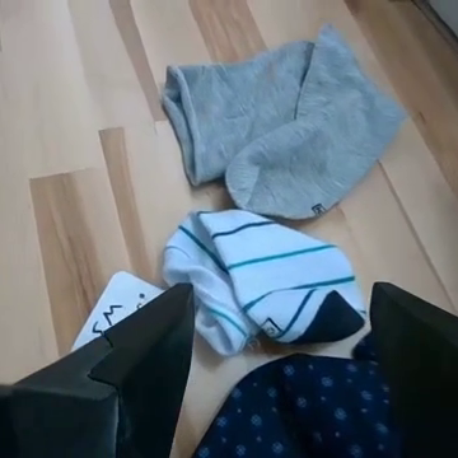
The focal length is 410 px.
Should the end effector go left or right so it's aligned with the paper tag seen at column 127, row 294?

left

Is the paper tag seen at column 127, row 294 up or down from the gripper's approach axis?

down

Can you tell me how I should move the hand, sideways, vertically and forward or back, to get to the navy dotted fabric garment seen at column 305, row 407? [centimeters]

right: 2, down: 8 and forward: 5

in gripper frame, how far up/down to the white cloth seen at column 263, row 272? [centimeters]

down: 4

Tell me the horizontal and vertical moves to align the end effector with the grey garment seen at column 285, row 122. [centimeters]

right: 2 and up: 3

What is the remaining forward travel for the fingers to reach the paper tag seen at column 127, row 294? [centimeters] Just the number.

9

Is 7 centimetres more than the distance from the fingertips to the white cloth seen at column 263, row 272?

No.

